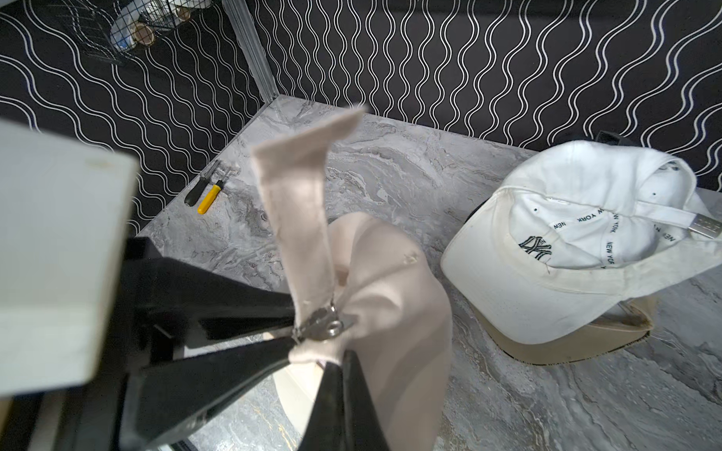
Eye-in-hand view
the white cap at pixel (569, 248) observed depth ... 0.349m
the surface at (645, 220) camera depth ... 0.319m
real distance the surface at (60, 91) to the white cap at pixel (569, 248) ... 0.839m
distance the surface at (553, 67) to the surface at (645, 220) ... 0.292m
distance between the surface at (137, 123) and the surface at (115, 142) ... 0.058m
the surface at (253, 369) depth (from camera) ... 0.109m
